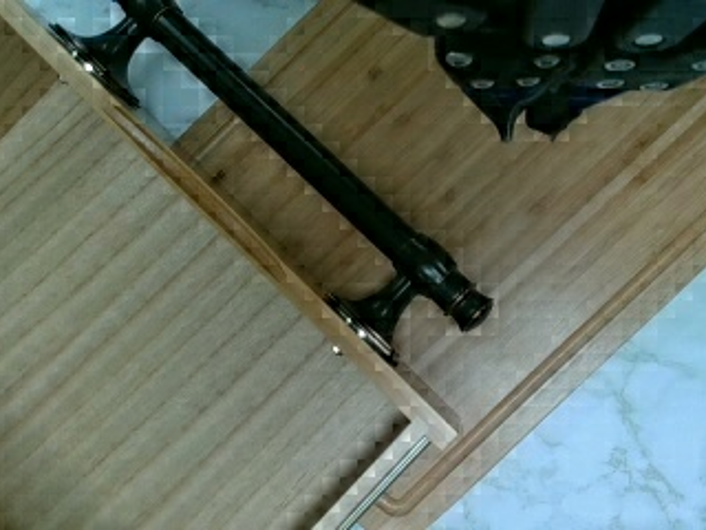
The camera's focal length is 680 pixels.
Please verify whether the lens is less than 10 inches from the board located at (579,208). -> no
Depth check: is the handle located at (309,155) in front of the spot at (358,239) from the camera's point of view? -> yes
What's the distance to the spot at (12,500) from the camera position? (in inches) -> 18.1 inches
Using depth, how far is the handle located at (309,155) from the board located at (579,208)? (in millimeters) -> 171 millimeters
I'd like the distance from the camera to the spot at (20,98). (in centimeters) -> 47.1 centimeters
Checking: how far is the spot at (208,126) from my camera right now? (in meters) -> 0.466 meters
